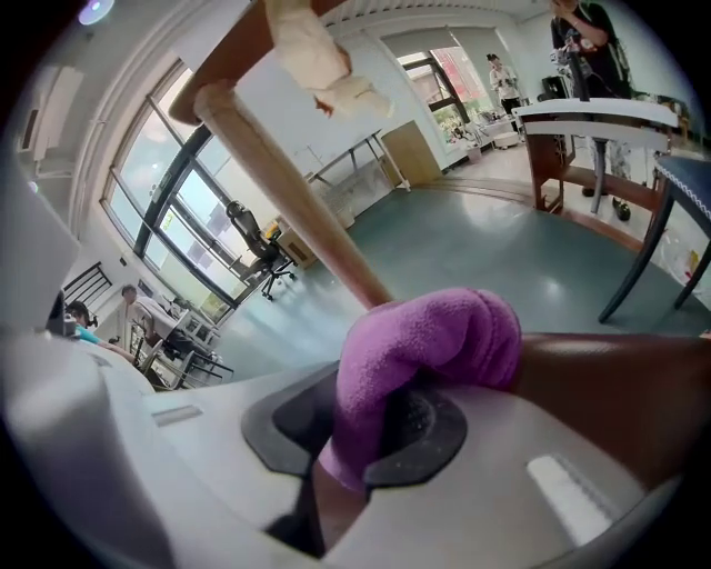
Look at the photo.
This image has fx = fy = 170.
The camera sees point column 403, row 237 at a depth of 1.11 metres.
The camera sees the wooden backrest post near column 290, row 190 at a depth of 0.09 metres.
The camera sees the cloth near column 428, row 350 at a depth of 0.06 metres.
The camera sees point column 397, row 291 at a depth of 0.78 metres.
